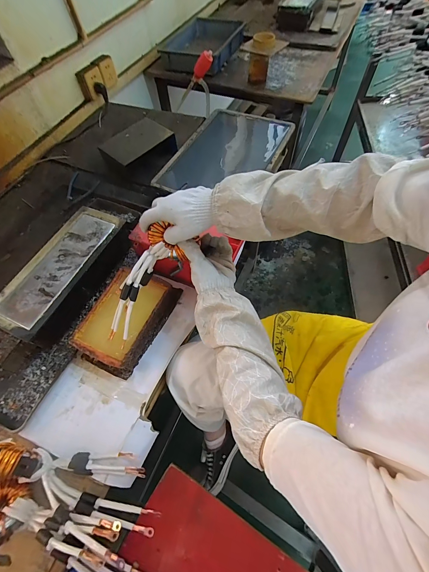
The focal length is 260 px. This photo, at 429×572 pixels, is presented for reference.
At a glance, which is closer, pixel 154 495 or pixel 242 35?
pixel 154 495

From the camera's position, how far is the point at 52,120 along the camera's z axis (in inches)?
37.76

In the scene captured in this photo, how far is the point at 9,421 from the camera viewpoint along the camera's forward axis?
0.500m

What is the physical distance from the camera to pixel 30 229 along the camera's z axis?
2.430 feet

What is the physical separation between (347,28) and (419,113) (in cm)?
125.3

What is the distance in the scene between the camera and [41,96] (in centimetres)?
90.1

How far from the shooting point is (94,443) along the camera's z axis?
0.475 m

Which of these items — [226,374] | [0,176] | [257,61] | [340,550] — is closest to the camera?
[340,550]

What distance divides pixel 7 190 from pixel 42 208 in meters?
0.195

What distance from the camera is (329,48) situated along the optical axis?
1313mm

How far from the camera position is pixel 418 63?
2.608 ft

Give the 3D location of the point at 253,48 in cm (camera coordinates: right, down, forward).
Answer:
(15.7, -93.7, 104.1)

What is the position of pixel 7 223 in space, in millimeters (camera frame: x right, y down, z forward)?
(-631, -189, 792)

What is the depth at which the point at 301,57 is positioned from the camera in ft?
4.149

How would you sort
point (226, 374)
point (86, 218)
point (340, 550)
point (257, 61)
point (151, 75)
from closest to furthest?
point (340, 550)
point (226, 374)
point (86, 218)
point (257, 61)
point (151, 75)

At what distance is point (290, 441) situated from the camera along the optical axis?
0.859 ft

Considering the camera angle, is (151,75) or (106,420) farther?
(151,75)

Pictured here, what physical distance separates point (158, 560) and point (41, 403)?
0.357 m

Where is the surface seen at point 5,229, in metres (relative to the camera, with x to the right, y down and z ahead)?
(-0.625, -0.168, 0.777)

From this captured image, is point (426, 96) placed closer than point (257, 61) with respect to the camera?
Yes

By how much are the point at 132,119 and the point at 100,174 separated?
296 mm

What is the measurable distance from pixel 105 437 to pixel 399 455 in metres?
0.473

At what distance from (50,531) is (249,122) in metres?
1.132
